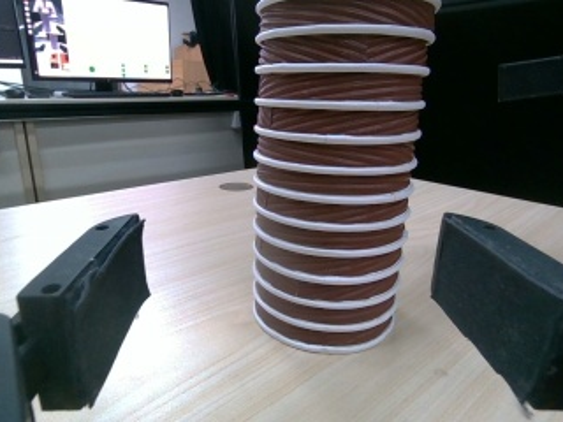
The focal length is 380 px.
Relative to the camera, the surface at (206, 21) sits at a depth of 1.63 metres.
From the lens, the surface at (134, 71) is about 1.67 metres away.
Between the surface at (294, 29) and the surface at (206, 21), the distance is 1.68 metres.
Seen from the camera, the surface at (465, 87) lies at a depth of 0.79 metres.
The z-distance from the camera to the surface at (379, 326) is 0.21 metres.
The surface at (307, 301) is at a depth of 0.20 metres.
